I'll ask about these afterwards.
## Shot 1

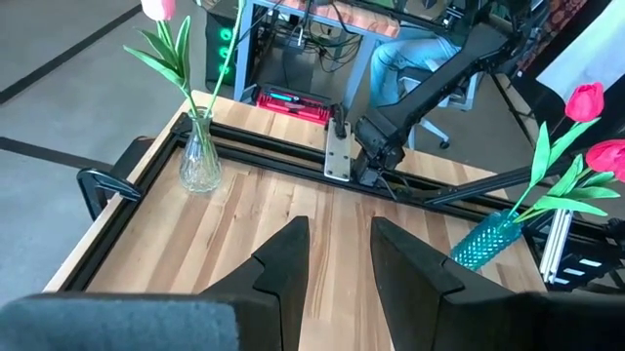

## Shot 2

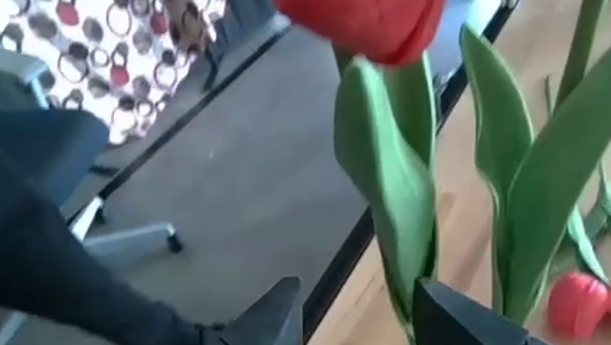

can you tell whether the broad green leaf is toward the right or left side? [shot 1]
Right.

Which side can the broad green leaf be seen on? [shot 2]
Right.

